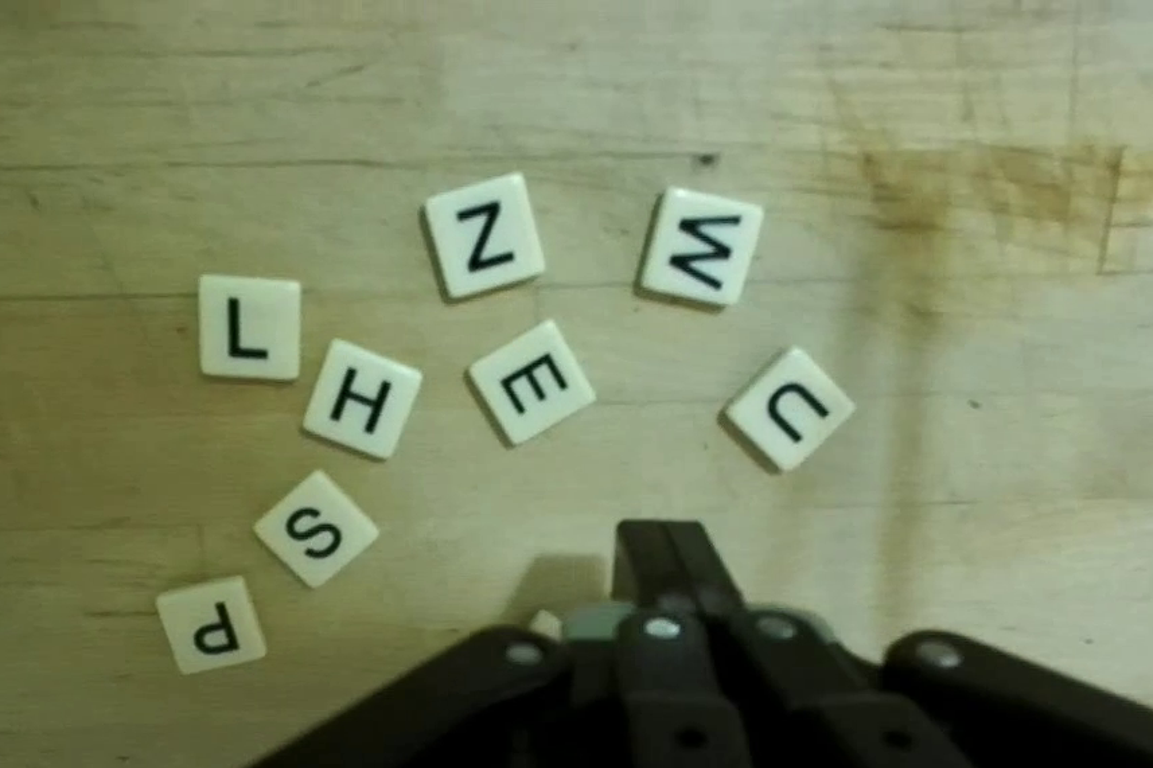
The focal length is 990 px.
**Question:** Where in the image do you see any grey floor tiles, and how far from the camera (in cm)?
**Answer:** I'd need a view that shows the grey floor tiles, and this one doesn't.

